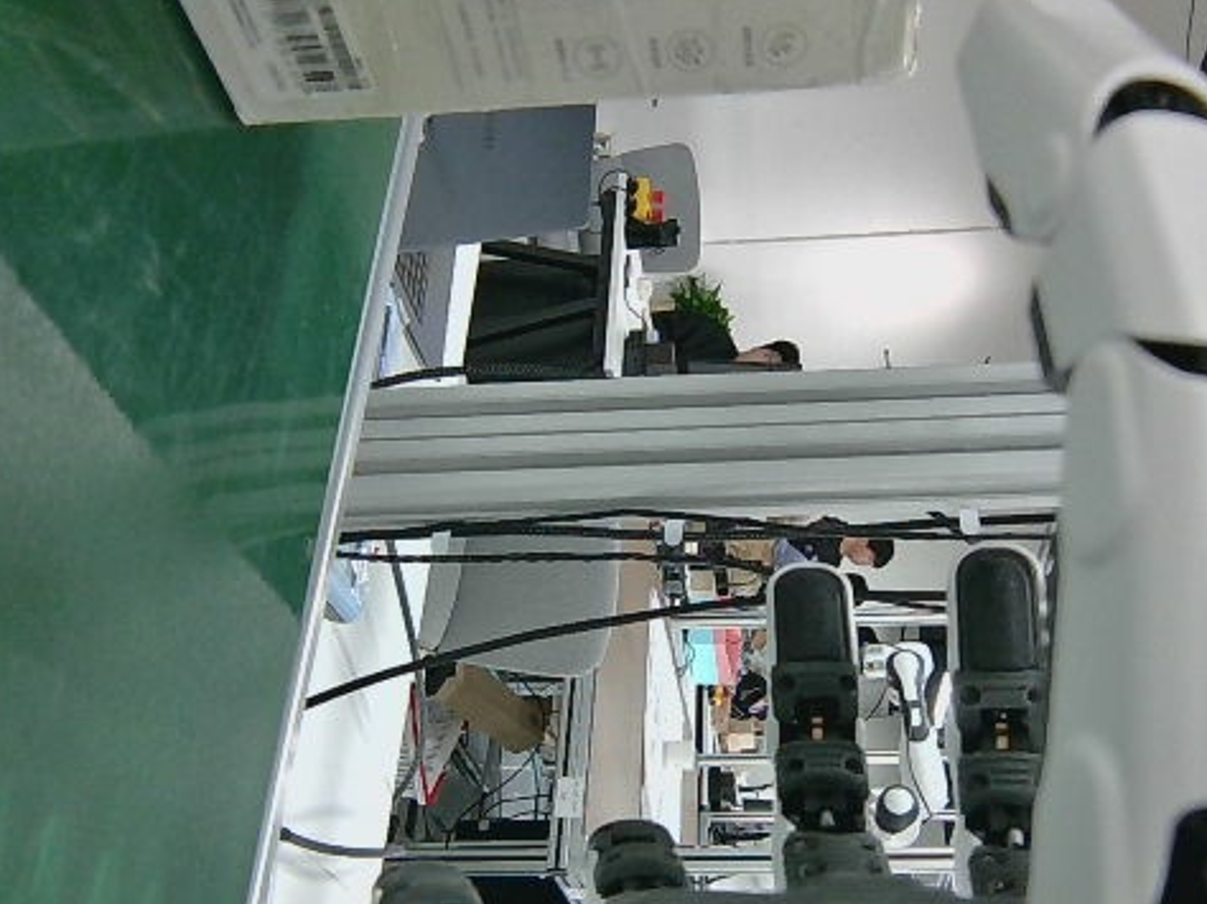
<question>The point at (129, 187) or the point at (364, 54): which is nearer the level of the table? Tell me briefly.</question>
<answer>Of the point at (129, 187) and the point at (364, 54), the point at (129, 187) is lower.</answer>
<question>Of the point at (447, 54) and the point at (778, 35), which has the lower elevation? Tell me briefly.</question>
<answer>The one that's lower is the point at (447, 54).</answer>
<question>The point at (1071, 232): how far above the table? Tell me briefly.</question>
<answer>The point at (1071, 232) is 5.7 inches above the table.</answer>
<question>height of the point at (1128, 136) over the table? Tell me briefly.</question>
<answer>Relative to the table, the height of the point at (1128, 136) is 5.8 inches.</answer>
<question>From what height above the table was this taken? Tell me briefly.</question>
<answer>The camera is 4.6 inches above the table.</answer>
